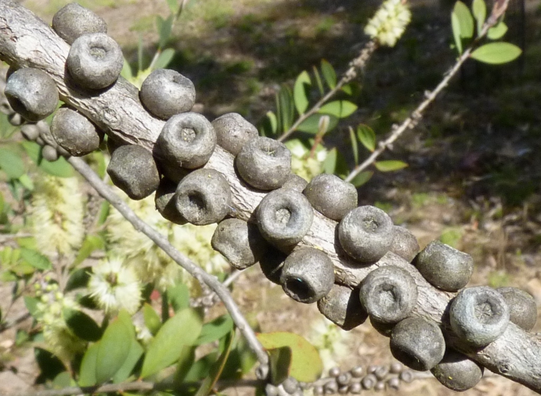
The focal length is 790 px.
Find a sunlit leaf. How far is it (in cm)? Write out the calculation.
Position in the image: (496, 53)
Edges: (470, 55), (521, 50)
Size in pixels = sqrt((521 - 470)^2 + (55 - 50)^2) = 51 px
Real size: about 1.3 cm
Depth = focal length * real size / size in pixels = 790 * 1.3 / 51 = 20.1 cm
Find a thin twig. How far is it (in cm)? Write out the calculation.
Position in the image: (173, 254)
Edges: (71, 157), (267, 356)
Size in pixels = sqrt((267 - 71)^2 + (356 - 157)^2) = 279 px
Real size: about 5.1 cm
Depth = focal length * real size / size in pixels = 790 * 5.1 / 279 = 14.4 cm
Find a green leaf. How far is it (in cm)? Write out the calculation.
Position in the image: (113, 348)
Edges: (100, 383), (126, 312)
Size in pixels = sqrt((126 - 100)^2 + (383 - 312)^2) = 76 px
Real size: about 1.5 cm
Depth = focal length * real size / size in pixels = 790 * 1.5 / 76 = 15.6 cm
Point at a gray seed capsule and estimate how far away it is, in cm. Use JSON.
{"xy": [479, 315], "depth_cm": 10.9}
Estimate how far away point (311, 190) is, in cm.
11.7
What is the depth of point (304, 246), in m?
0.115
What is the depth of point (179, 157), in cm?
11.3
